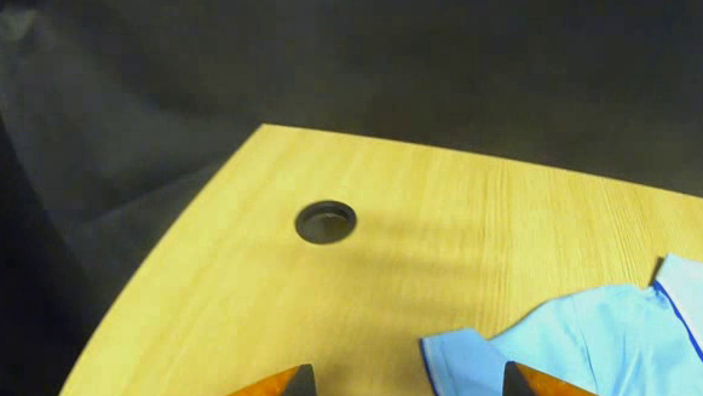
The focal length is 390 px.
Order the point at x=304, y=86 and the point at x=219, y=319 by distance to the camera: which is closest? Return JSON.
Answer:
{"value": "point at x=219, y=319"}
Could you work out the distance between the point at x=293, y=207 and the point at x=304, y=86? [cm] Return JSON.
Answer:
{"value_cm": 14.1}
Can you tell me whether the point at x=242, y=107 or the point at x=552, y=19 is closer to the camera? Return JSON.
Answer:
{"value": "point at x=552, y=19"}
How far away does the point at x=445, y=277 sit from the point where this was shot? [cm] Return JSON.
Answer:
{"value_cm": 30.8}
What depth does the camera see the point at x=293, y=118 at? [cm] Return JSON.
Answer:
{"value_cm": 42.5}
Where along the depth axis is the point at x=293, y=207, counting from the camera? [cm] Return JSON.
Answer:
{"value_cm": 38.6}
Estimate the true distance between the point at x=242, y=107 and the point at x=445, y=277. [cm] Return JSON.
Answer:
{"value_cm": 29.3}
